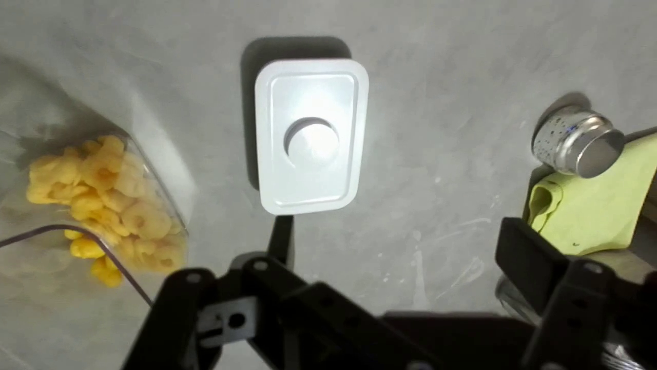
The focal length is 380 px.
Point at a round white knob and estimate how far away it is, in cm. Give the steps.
Pixel: (311, 136)
Opposite edges: (285, 143), (338, 143)
Span in pixels = 338 - 285 = 53 px
Physical span ≈ 5.1 cm
Distance from the camera = focal length * physical span / span in pixels = 380 * 5.1 / 53 = 36.6 cm
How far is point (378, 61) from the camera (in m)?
0.370
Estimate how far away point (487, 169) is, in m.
0.486
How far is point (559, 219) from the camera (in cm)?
53.6
